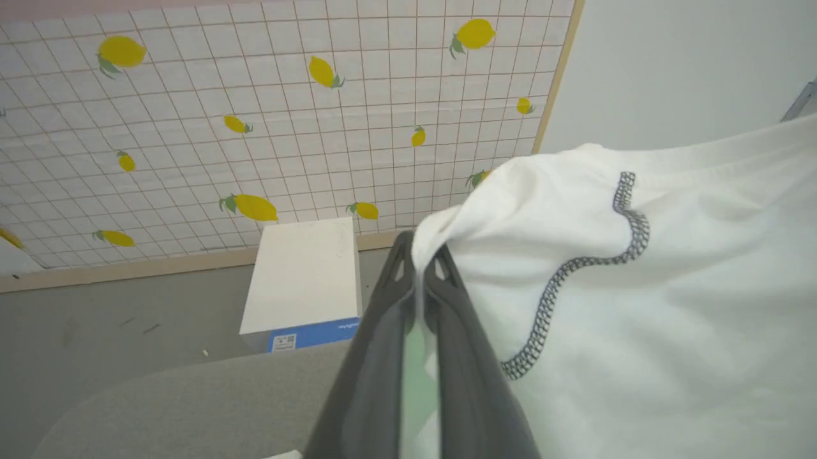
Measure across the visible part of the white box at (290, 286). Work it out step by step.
Actual size ≈ 23.4 cm
Opposite edges: (248, 291), (359, 279)
Apparent size = √((359 - 248)² + (291 - 279)²) = 112 px
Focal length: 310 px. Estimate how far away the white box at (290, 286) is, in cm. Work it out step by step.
Depth = focal length · actual size / apparent size = 310 · 23.4 / 112 = 64.8 cm
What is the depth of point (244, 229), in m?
0.778
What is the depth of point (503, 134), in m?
0.721
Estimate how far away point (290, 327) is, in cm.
59.2
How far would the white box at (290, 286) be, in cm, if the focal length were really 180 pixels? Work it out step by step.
Depth = focal length · actual size / apparent size = 180 · 23.4 / 112 = 37.6 cm
